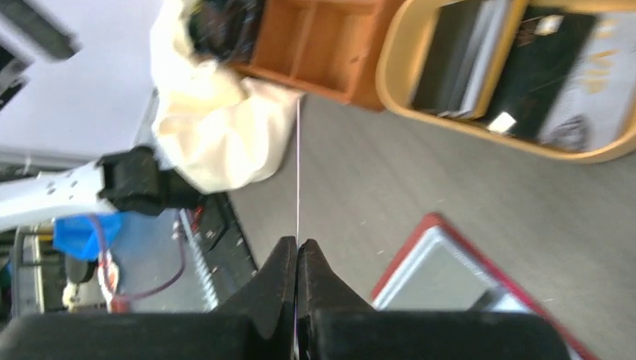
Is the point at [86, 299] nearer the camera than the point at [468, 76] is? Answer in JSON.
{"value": false}
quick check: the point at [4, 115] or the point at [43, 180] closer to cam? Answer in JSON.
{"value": "point at [43, 180]"}
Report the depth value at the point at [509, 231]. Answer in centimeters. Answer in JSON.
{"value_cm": 29}
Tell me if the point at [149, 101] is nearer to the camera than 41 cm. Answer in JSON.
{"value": false}
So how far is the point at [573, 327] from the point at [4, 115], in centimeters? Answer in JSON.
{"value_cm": 89}
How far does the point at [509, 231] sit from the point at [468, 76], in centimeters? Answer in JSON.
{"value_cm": 12}
